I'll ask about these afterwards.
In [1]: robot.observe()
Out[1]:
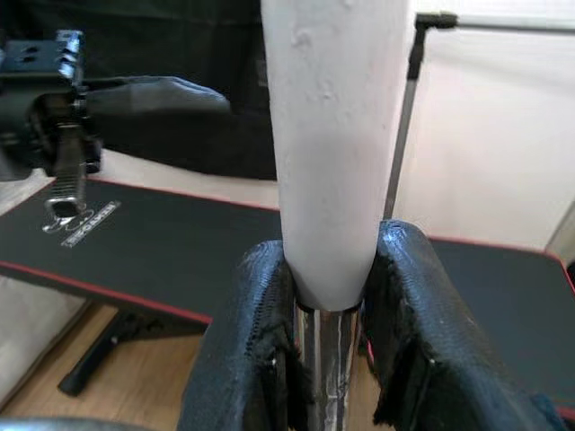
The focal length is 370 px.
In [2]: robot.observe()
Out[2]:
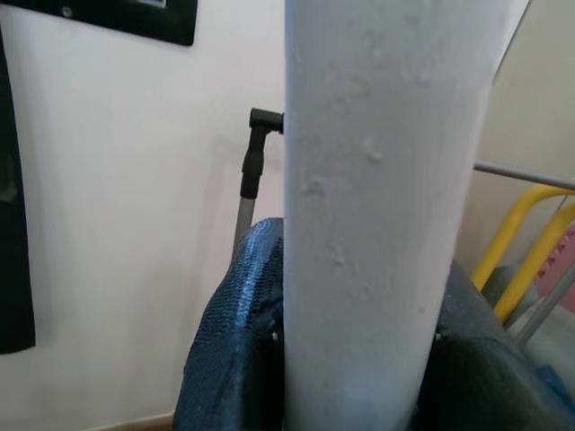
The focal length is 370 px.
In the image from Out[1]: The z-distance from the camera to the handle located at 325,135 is 6 centimeters.
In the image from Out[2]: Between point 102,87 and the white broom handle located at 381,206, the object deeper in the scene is point 102,87.
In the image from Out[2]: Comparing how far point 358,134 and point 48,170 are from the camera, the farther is point 48,170.
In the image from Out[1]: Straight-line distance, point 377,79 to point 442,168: 86 centimeters.
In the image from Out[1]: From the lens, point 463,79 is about 72 centimeters away.
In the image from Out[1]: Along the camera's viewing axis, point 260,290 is 7 centimeters out.
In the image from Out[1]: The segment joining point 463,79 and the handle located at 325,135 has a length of 79 centimeters.
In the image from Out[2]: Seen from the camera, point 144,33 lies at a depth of 39 centimeters.
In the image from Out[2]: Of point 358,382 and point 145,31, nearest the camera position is point 358,382.
